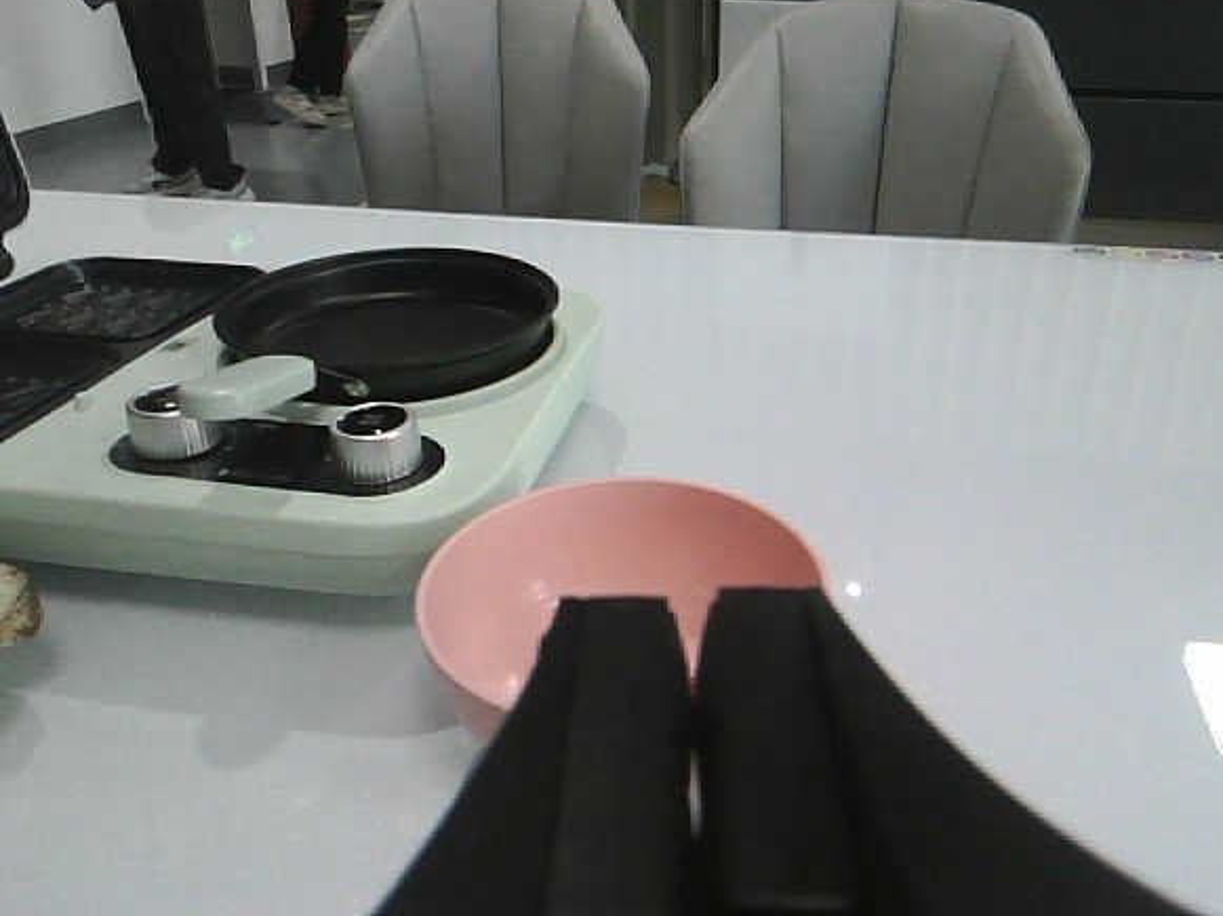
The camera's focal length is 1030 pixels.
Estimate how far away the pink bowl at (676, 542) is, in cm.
35.7
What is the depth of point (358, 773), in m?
0.34
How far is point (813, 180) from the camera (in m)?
1.31
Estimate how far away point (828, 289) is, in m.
0.76
